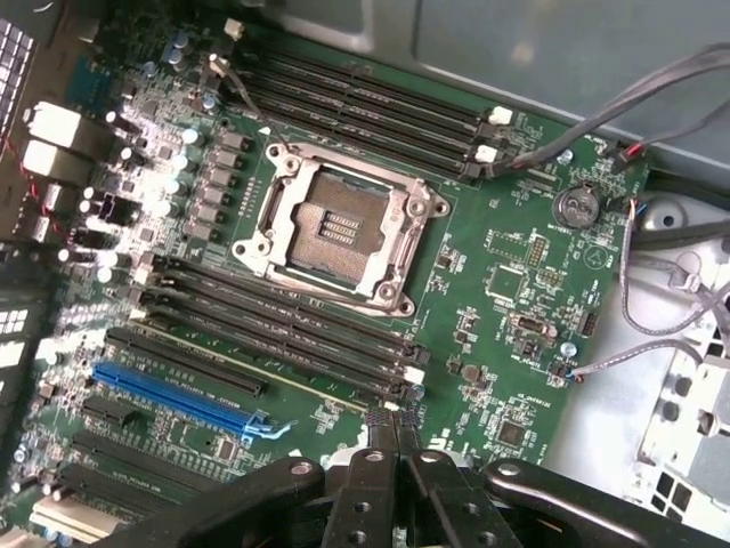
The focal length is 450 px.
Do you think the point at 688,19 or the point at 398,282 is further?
the point at 398,282

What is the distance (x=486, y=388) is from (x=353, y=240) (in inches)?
4.18

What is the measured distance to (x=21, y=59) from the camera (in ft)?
0.697

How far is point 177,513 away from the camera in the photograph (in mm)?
81

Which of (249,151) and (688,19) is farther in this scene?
(249,151)

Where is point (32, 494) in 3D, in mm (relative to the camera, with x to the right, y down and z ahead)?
(-189, 123, 254)

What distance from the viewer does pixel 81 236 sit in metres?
0.236

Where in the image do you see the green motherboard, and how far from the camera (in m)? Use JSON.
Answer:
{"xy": [520, 267], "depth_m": 0.238}

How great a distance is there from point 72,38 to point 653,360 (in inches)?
14.09

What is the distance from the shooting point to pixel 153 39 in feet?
0.819

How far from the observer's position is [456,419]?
240mm

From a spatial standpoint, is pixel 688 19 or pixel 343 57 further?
pixel 343 57

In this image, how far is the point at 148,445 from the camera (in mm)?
250

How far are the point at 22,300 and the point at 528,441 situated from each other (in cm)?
27.9

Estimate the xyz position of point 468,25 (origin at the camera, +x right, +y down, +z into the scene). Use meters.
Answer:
(0.044, -0.107, 0.188)

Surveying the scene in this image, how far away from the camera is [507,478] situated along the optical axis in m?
0.096

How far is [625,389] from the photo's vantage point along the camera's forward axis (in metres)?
0.252

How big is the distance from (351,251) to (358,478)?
0.158 metres
